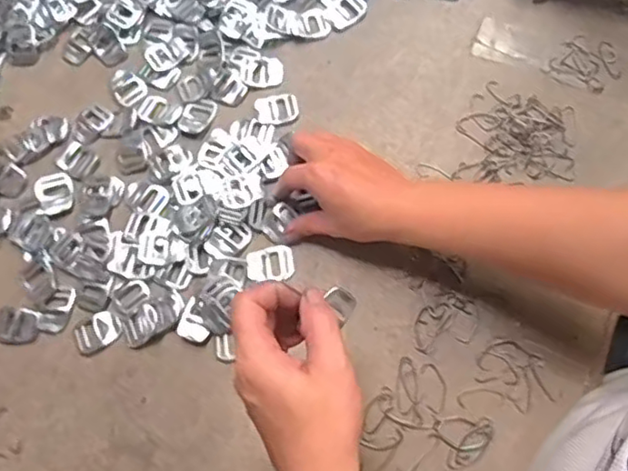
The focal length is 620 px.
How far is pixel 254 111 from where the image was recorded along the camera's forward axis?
22.79 inches

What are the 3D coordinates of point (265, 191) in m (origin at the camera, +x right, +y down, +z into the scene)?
(-0.040, -0.040, 0.553)

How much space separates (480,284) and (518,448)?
5.08 inches

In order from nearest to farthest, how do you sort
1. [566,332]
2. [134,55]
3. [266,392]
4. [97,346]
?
[266,392] < [566,332] < [97,346] < [134,55]

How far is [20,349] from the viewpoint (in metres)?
0.55

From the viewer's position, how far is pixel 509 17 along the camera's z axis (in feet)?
1.86

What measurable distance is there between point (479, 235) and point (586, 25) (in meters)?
0.28

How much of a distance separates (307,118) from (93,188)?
201 millimetres

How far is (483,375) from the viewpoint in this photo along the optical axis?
1.591ft

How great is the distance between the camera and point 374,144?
0.56 metres

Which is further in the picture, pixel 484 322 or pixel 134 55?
pixel 134 55

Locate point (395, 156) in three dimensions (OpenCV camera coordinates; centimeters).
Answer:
(7.5, -7.1, 55.2)

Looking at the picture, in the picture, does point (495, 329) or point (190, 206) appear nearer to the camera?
point (495, 329)

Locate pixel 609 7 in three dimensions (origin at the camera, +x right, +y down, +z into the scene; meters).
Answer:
(0.283, -0.218, 0.556)

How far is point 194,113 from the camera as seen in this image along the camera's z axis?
23.11 inches

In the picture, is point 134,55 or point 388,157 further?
point 134,55

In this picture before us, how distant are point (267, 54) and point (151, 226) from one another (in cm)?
19.3

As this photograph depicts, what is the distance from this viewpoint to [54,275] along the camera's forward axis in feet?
1.84

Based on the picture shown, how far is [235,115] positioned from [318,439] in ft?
1.12

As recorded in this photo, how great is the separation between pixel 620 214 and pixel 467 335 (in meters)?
0.17

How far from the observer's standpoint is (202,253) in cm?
54.1

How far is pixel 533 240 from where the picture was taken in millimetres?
396

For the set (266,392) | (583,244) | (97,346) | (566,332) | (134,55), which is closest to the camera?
(266,392)
